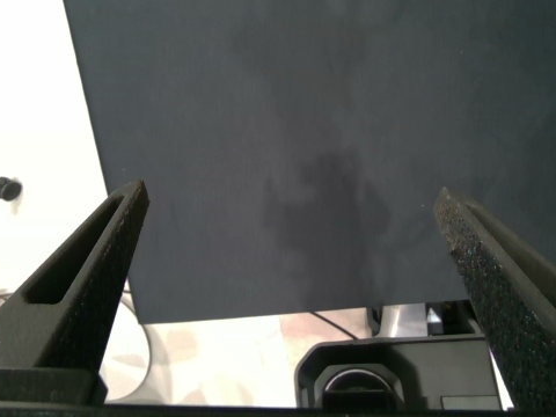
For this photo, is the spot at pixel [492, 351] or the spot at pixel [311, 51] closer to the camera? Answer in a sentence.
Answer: I'd say the spot at pixel [492, 351].
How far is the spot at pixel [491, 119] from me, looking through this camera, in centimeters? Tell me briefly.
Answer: Roughly 38.5 cm.
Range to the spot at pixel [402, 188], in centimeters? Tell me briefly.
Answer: 40.5 cm, roughly.
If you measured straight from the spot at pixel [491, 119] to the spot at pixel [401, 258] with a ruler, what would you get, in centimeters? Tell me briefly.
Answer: Around 16.8 cm.
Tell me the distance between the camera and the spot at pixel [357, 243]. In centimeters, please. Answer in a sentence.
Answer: The spot at pixel [357, 243] sits about 42.1 cm away.
